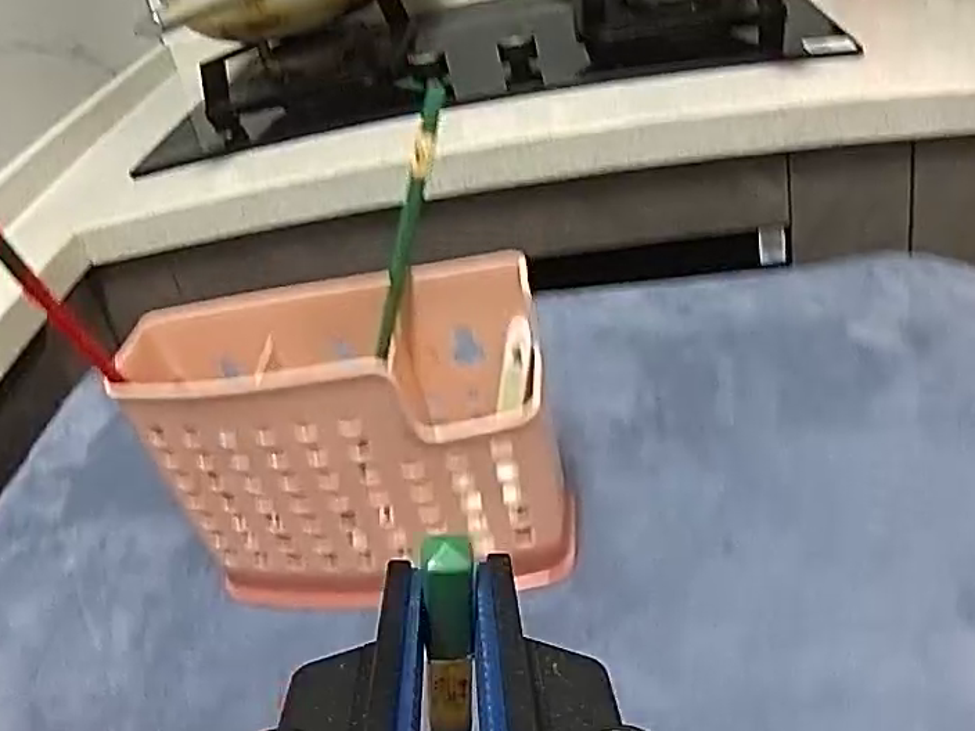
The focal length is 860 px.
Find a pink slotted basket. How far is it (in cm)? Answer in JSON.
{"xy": [337, 472], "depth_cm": 36.5}
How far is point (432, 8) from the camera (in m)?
1.152
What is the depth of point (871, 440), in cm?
41.8
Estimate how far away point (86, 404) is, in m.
0.626
